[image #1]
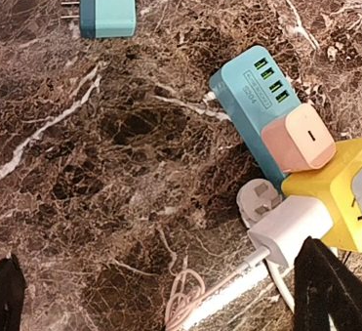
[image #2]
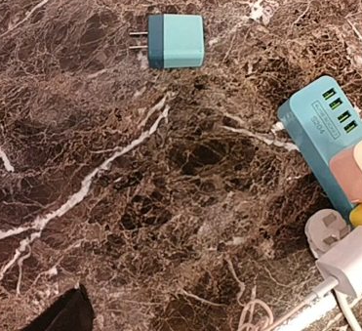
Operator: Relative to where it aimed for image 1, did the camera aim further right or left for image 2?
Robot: left
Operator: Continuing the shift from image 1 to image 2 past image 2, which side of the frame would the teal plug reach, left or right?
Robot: right
